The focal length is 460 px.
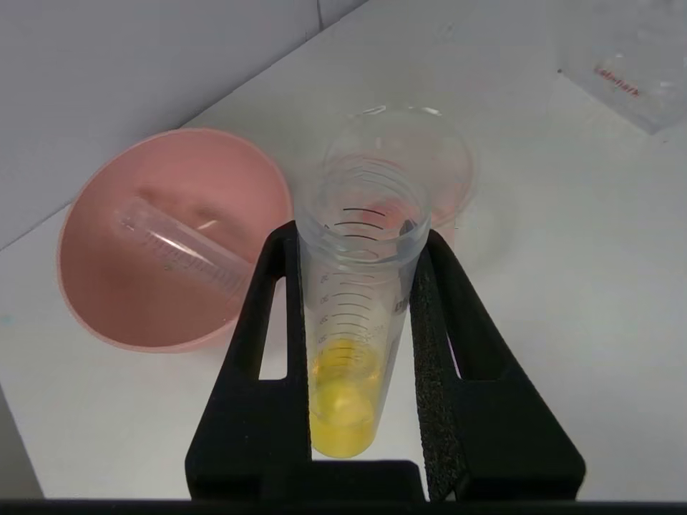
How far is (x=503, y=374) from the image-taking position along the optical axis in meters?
0.080

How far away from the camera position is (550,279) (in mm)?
323

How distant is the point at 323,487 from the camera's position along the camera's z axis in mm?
61

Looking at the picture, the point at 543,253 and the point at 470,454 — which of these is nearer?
the point at 470,454

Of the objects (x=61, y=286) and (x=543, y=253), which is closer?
(x=61, y=286)

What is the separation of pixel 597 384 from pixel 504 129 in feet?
0.643

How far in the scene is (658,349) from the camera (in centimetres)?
30.1

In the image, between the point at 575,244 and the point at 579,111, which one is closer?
the point at 575,244

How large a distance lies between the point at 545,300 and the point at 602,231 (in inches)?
2.61

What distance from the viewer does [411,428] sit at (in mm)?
298

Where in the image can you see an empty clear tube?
[181, 246]

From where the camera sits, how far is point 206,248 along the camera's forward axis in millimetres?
341

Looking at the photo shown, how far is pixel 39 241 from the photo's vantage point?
36.6 centimetres

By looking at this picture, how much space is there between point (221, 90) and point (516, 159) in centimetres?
25.5

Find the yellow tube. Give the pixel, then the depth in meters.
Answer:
[353,322], 0.120 meters

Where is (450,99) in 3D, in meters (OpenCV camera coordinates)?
(0.087, -0.131, 0.385)

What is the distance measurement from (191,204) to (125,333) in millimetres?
112

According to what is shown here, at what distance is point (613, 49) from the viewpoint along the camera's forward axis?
386 mm

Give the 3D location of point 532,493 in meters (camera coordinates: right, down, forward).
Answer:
(0.026, 0.033, 0.066)
